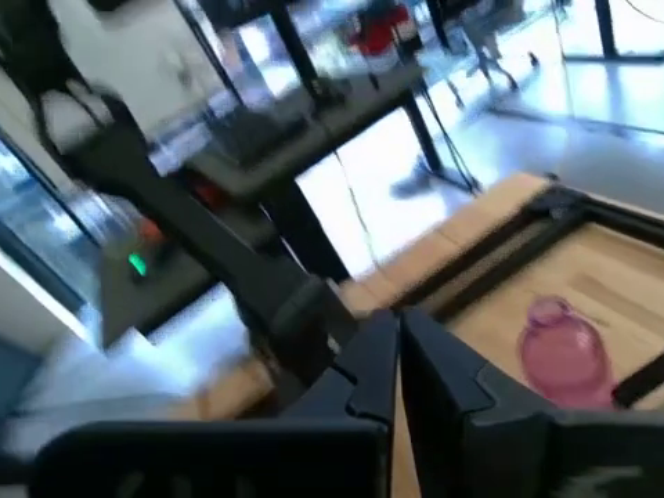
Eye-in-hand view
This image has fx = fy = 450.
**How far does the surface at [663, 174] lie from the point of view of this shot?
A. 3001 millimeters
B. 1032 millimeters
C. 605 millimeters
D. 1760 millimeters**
D. 1760 millimeters

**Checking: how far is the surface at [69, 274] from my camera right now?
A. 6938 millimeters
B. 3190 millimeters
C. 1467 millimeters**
B. 3190 millimeters

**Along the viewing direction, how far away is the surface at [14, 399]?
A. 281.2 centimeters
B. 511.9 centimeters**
A. 281.2 centimeters

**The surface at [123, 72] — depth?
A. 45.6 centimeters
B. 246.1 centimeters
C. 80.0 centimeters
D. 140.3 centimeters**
B. 246.1 centimeters

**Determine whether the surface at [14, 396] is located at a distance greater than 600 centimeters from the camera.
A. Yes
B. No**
B. No

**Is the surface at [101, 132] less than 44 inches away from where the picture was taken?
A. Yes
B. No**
A. Yes

